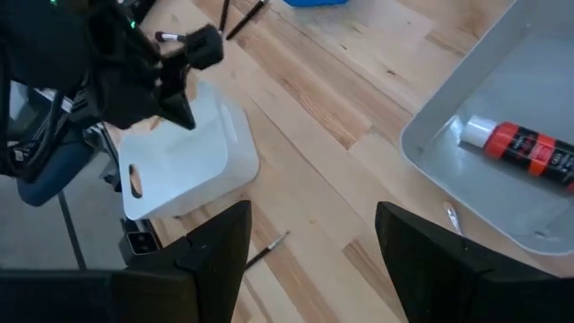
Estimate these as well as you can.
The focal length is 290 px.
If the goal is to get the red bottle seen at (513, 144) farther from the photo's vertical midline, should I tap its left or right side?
Left.
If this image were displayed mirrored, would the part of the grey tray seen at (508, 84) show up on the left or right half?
Left.
